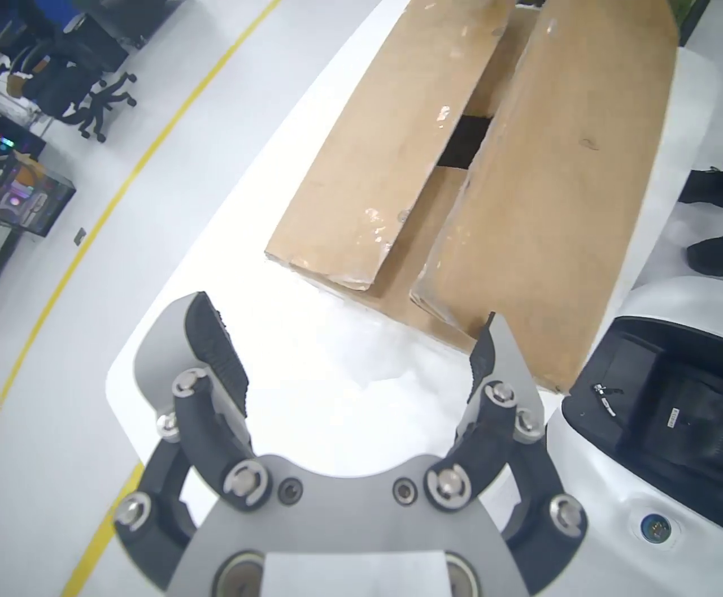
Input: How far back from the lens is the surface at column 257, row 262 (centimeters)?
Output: 44.6 centimeters.
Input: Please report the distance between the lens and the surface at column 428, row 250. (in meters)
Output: 0.193 meters.
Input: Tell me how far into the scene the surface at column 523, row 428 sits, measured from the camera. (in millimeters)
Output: 80 millimeters.
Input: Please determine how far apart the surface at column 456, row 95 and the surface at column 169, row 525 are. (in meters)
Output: 0.303 meters.
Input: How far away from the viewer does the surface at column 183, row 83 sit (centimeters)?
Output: 185.4 centimeters.
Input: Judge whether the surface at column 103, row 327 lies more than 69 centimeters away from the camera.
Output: Yes.
